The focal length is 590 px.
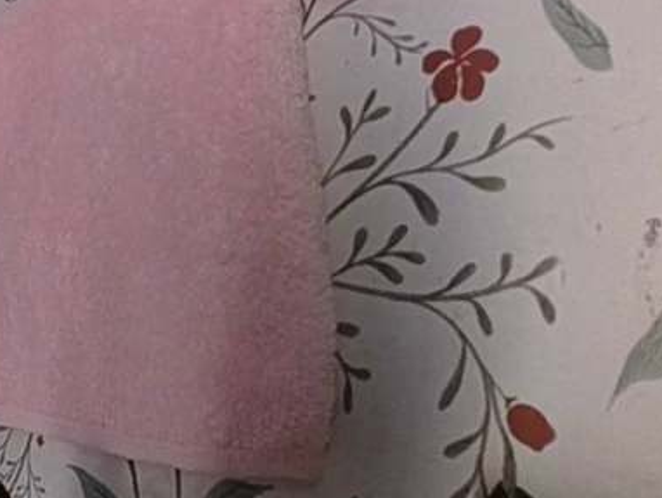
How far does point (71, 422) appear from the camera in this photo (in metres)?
0.161

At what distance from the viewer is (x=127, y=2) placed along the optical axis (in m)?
0.183

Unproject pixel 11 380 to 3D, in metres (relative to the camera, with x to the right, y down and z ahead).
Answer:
(-0.107, 0.046, 0.177)

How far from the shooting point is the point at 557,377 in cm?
10.8

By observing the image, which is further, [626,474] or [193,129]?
[193,129]

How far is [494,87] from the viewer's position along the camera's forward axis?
0.123 metres

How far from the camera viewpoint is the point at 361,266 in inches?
5.13

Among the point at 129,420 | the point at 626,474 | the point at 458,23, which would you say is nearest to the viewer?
the point at 626,474

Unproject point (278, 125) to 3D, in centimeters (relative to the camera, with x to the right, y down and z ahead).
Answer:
(-1.3, -3.1, 14.5)

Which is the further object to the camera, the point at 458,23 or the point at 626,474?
the point at 458,23

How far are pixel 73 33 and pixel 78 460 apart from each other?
151 millimetres

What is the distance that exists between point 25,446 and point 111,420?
4.8cm

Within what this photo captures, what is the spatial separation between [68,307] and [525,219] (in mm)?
132

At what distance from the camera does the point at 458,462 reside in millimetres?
113

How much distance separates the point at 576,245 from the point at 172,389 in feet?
0.335

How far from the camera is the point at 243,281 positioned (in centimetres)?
14.1

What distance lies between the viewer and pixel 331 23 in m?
0.145

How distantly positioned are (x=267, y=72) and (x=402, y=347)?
0.078 m

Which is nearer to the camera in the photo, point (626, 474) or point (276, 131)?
point (626, 474)

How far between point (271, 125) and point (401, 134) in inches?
1.35

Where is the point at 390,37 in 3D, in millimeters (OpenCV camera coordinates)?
(15, -51, 137)

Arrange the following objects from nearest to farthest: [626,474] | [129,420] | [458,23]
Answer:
[626,474], [458,23], [129,420]

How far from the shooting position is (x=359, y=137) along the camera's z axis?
0.136 metres
